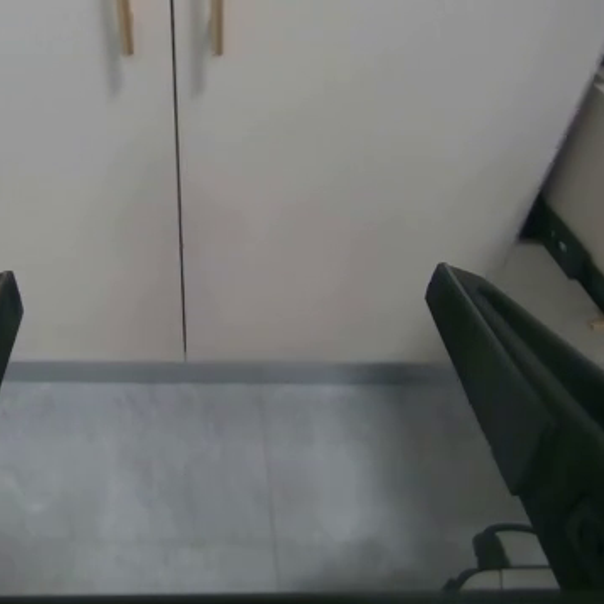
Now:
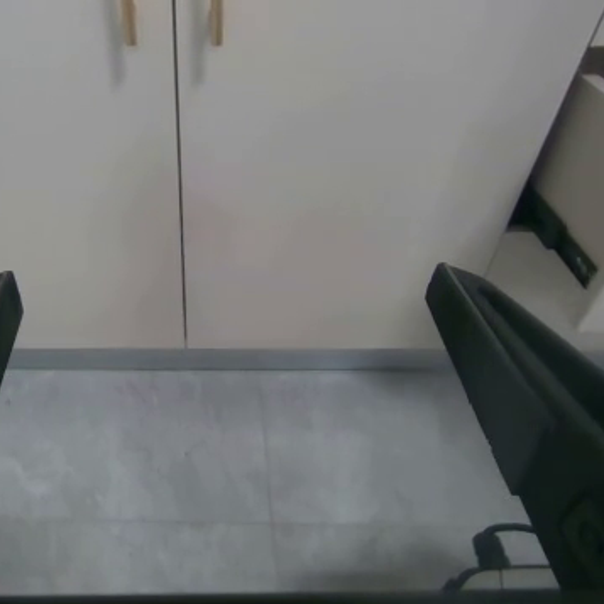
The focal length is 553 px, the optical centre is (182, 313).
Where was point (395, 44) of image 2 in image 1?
[402, 53]
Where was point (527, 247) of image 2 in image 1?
[535, 260]
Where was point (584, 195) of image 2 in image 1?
[598, 208]
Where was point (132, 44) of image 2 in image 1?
[129, 54]
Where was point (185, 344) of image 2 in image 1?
[184, 355]
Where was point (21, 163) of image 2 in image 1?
[15, 174]
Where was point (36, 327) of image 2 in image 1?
[32, 337]
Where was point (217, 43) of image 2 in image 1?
[217, 52]
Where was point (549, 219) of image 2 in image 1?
[559, 232]
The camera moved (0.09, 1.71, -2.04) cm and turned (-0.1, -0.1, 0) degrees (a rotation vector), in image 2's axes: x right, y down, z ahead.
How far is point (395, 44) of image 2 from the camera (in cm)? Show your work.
In image 1: (402, 53)
Lens distortion: small
Corrected for the turn = (402, 53) rotated by (0.1, 0.1, 0) degrees = (403, 52)
Disparity in x = 403 - 395 = 8 px, too small to triangulate
Estimated depth ~ 54.3 cm
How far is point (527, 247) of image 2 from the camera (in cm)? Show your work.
In image 1: (535, 260)
Lens distortion: too large to triangulate
Estimated depth ~ 72.9 cm
